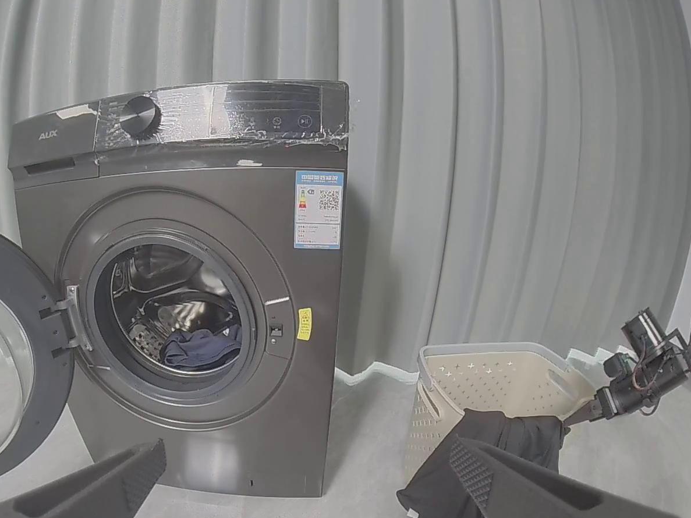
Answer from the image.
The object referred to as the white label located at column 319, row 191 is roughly 0.108 meters long.
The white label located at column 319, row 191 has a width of 0.067 meters.
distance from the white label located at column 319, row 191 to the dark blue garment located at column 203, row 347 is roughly 0.462 meters
